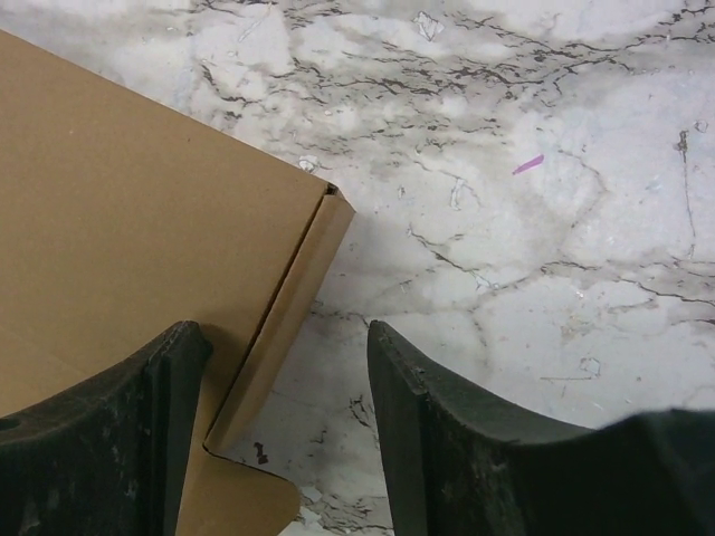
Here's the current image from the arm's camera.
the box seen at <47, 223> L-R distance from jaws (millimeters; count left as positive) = 79
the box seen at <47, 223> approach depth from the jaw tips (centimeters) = 3.5
